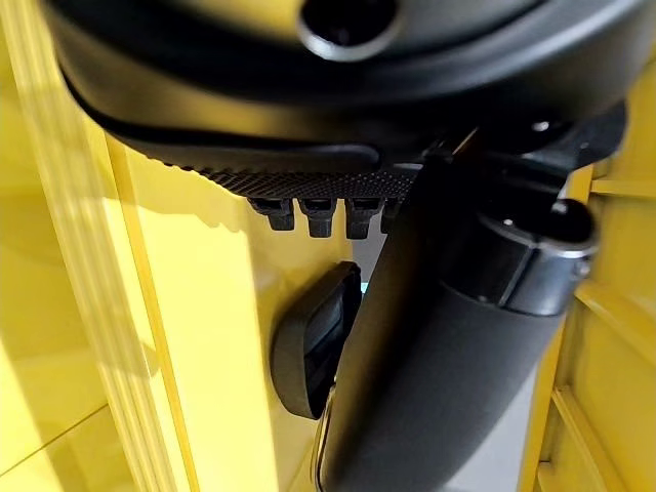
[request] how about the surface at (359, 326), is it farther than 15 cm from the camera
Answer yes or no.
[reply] no
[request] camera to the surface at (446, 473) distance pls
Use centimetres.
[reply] Roughly 8.3 cm from the viewpoint.
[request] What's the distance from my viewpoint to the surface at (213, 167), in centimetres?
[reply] 7.2 cm, roughly.
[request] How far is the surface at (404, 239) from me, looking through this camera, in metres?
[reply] Estimated at 0.064 m.
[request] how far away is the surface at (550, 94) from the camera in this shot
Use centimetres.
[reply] 4.4 cm.
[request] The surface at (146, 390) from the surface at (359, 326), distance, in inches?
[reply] Somewhere around 7.8 in.
